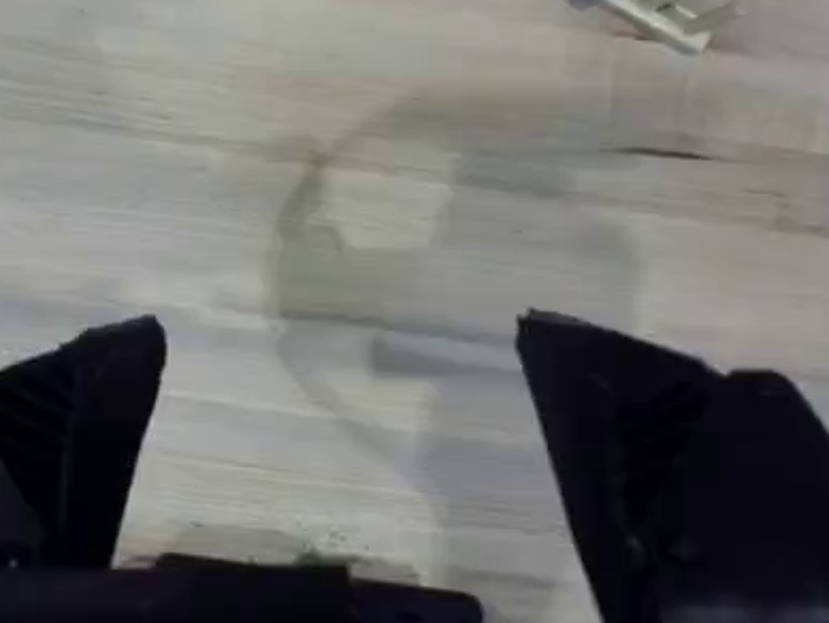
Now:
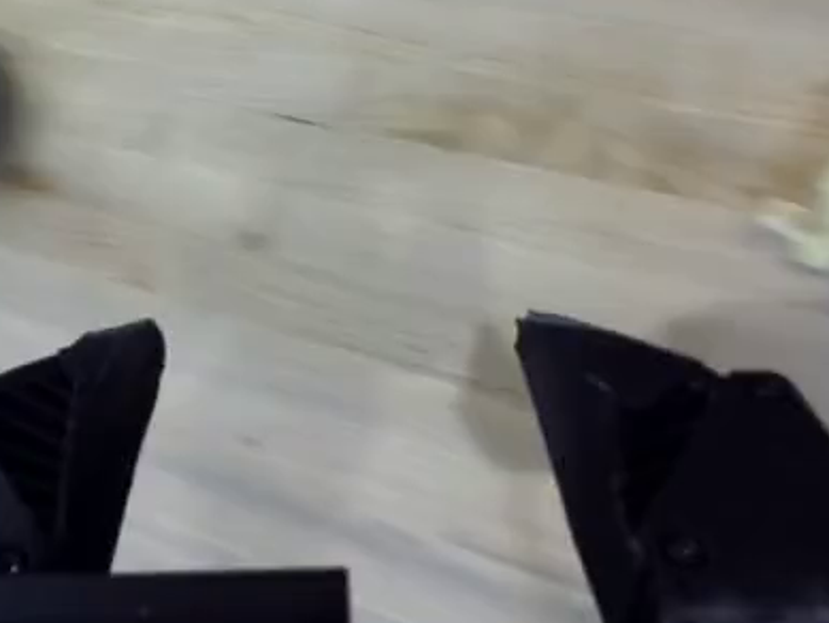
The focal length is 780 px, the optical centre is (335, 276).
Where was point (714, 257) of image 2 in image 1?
out of view
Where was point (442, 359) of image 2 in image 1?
[188, 122]
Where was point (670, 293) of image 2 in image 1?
[408, 21]
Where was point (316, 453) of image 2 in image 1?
[66, 246]
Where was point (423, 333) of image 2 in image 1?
[163, 97]
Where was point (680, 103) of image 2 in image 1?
out of view
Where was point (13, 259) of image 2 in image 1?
out of view
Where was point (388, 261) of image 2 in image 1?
[111, 19]
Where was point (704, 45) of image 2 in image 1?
out of view
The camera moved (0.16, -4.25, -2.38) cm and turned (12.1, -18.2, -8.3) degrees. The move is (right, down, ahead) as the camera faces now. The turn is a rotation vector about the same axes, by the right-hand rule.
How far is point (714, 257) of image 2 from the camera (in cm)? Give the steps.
In image 1: out of view, so can't triangulate
Depth ~ 42.4 cm
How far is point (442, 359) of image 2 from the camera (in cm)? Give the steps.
In image 1: (188, 122)
Lens distortion: small
Corrected for the turn = (188, 122) rotated by (-12.1, 18.2, 8.3) degrees = (450, 289)
Shift in y = 289 - 359 = -70 px
Pixels from centre = 289 - 276 = 13 px
Depth = (focal length * move down - pixels from centre * move ahead) / shift = (780 * (-4.25) - 13 * (-2.38)) / (-70) = (-3315 - (-30.94)) / (-70) = -3284.06 / (-70) = 46.9 cm
